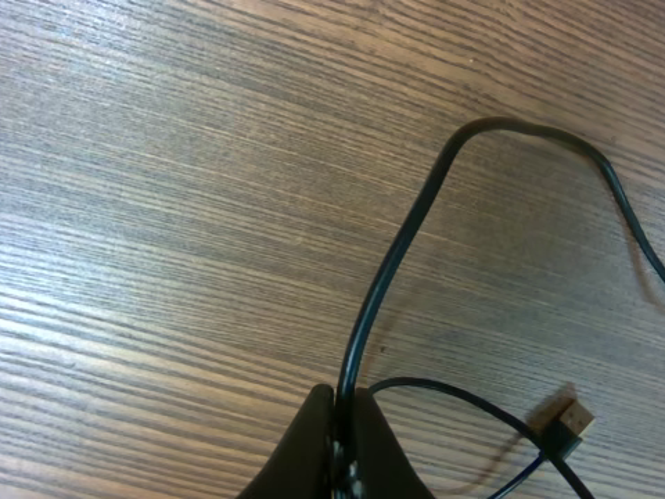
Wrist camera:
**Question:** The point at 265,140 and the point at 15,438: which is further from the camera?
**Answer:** the point at 15,438

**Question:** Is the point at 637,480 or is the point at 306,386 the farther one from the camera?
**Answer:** the point at 637,480

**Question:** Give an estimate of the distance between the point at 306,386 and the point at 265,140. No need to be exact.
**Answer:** 11 cm

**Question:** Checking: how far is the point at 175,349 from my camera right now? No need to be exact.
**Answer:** 19 cm

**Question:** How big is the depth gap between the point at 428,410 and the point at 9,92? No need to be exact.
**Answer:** 6 cm

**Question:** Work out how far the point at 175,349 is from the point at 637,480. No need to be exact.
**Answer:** 25 cm

